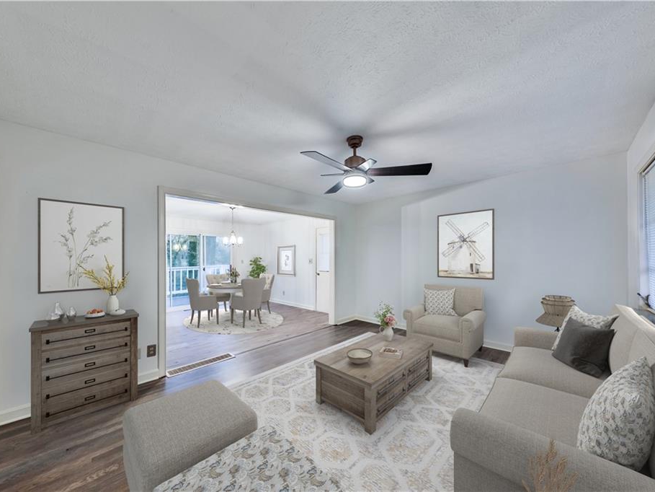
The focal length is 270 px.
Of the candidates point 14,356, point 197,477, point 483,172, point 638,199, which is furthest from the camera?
point 483,172

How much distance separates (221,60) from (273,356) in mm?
3362

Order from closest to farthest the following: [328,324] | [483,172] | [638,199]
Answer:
[638,199], [483,172], [328,324]

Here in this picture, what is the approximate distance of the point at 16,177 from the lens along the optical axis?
2224mm

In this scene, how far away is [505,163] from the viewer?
3540 millimetres

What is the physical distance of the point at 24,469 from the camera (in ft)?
5.52

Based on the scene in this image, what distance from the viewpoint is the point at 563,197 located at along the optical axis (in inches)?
144

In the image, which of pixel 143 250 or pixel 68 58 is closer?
pixel 68 58

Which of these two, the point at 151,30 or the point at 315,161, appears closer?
the point at 151,30

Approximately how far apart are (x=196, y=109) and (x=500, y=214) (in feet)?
13.5

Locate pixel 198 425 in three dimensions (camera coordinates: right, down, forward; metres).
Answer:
(-0.71, 0.98, 1.44)

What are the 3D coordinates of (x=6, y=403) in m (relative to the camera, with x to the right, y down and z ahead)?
(-2.73, 1.33, 2.15)

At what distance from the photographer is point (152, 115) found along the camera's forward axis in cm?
215

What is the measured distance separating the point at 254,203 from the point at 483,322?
3.71m

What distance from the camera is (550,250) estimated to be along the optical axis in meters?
3.76

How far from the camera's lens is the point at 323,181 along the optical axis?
4107 mm

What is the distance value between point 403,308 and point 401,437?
123 inches

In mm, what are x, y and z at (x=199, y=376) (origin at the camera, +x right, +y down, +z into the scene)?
(-1495, 1518, 3064)

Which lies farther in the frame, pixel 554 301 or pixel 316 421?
pixel 554 301

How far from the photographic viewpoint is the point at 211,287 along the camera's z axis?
5.72 meters

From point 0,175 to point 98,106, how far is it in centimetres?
112

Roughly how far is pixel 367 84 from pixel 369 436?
2.57 meters

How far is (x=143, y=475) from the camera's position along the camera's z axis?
1195mm
